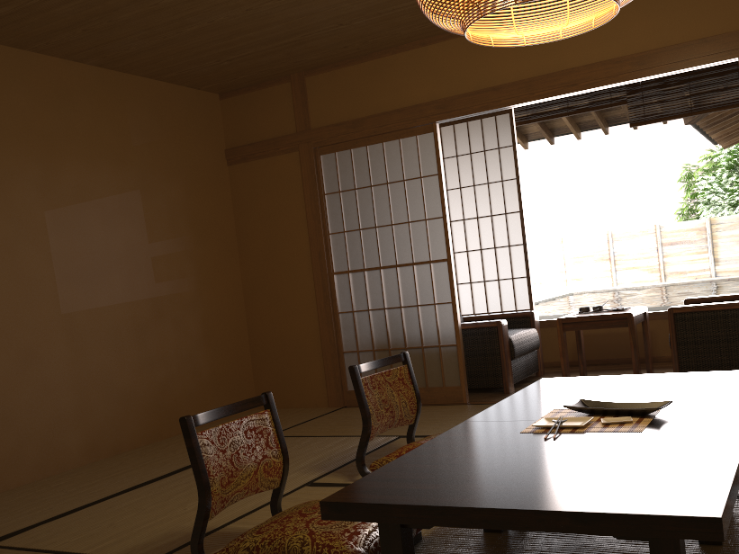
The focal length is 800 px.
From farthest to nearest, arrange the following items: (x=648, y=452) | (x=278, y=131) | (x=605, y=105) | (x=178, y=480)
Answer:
1. (x=605, y=105)
2. (x=278, y=131)
3. (x=178, y=480)
4. (x=648, y=452)

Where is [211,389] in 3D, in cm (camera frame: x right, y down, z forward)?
(-116, 84, 590)

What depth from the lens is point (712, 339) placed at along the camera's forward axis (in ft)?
16.3

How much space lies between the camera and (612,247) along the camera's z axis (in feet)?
41.0

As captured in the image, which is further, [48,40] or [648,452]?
[48,40]

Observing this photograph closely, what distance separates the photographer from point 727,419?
2493mm

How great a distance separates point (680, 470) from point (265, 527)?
133 centimetres

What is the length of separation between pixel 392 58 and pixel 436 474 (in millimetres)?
3939

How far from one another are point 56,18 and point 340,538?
331 cm

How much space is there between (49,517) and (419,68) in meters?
3.60

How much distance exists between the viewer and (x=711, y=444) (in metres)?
2.21

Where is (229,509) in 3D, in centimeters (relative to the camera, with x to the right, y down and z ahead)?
(-61, 101, 345)

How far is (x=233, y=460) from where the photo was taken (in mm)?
2799

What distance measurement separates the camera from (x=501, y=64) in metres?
5.20

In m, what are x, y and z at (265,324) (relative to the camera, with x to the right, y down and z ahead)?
(-0.82, 0.37, 6.25)

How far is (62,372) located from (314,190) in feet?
7.23

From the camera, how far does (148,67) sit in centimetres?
541

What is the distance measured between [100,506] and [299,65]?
3360mm

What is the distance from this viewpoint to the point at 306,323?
19.9ft

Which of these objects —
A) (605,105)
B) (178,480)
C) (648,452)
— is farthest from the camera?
(605,105)

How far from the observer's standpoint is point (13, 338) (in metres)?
4.53

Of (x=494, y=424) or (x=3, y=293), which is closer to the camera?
(x=494, y=424)

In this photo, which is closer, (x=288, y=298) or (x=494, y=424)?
(x=494, y=424)
